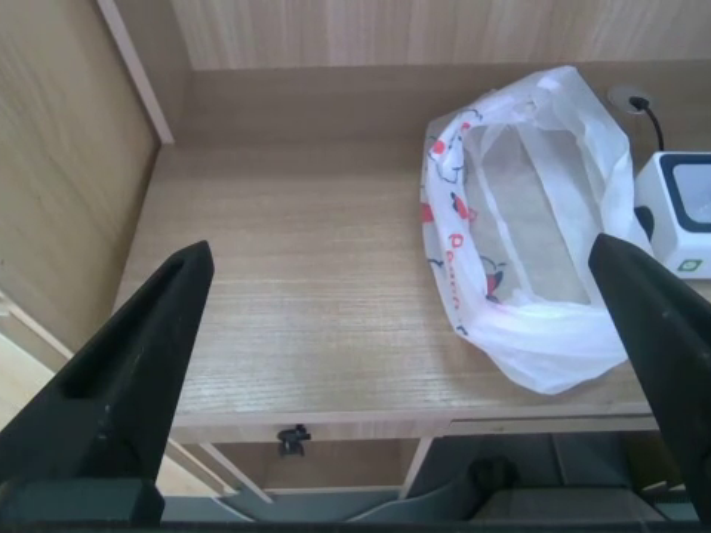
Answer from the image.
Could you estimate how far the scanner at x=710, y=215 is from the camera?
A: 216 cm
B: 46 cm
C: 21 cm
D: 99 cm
B
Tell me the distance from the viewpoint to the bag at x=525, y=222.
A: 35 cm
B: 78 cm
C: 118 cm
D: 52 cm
D
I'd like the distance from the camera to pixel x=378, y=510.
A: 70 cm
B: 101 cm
B
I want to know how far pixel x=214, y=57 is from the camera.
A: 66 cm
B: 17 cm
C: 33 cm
A
